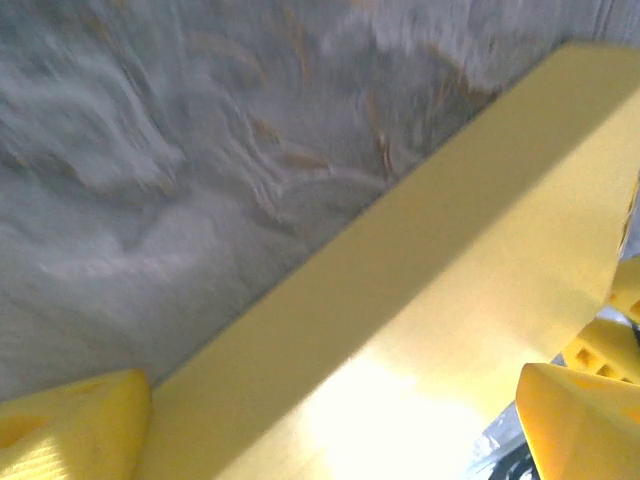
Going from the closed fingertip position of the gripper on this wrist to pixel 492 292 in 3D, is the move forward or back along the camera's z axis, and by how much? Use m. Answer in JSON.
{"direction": "forward", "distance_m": 0.020}

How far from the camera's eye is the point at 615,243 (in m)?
0.158

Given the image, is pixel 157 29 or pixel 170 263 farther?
pixel 170 263

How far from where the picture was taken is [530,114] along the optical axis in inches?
4.40

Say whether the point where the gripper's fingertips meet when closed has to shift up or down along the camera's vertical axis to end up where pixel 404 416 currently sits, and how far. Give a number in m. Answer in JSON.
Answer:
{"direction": "down", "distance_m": 0.020}

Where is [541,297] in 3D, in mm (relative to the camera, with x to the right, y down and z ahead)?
(77, 20, 139)

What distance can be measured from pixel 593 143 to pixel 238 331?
107mm

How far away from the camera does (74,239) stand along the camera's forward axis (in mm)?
74

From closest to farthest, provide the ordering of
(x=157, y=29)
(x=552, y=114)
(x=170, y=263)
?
(x=157, y=29) < (x=170, y=263) < (x=552, y=114)

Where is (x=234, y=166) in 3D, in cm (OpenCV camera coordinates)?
(-2.0, -1.6, 8.5)

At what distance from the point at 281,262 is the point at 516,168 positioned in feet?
0.218

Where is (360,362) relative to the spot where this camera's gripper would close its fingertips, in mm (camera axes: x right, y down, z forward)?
(7, -7, -2)

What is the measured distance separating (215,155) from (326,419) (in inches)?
2.61

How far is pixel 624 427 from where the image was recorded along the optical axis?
6.2cm

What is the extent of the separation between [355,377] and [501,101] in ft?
0.305

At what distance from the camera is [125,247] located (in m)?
0.080

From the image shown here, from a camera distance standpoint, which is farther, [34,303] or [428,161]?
[428,161]

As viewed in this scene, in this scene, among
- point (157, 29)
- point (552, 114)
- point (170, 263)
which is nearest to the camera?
point (157, 29)

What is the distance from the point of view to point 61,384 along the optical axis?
0.287 ft

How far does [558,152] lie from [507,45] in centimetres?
3.7

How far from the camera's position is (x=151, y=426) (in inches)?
3.69

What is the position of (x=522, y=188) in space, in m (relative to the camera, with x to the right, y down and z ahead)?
(0.049, -0.013, 0.097)

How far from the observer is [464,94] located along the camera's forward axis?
11.3 cm

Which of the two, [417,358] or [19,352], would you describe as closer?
[19,352]

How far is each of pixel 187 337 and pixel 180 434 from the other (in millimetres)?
23

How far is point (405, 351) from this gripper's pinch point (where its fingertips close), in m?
0.022

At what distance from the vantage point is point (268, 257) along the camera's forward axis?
0.103 meters
